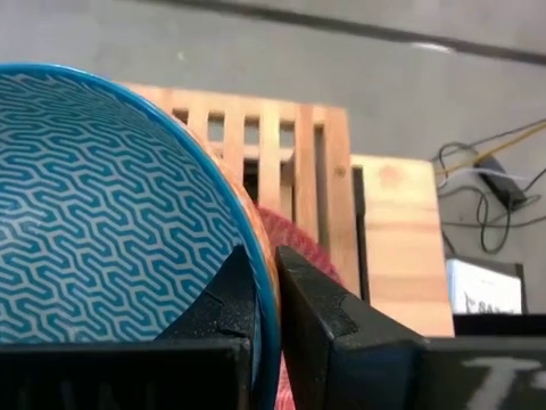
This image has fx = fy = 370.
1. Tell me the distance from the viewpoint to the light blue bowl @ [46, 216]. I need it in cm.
That's 12.9 centimeters.
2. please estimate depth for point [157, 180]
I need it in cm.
The camera is 12.5 centimeters from point [157, 180].
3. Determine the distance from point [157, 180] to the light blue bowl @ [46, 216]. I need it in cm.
The distance is about 4.6 centimeters.
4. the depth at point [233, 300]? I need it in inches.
It's 2.8 inches away.
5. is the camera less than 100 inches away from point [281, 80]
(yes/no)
yes
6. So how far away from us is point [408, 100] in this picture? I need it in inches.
64.8 inches.
